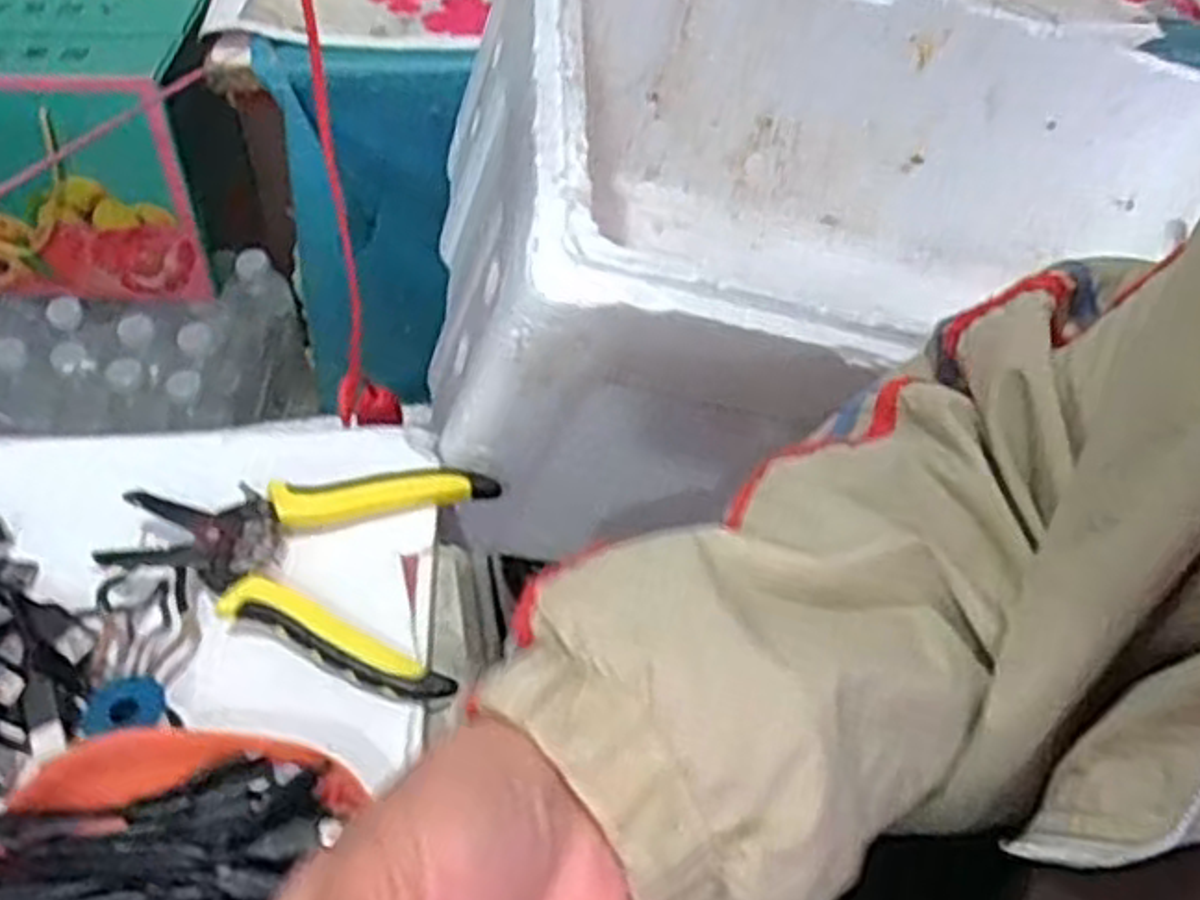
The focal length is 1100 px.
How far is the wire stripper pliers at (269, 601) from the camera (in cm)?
48.8
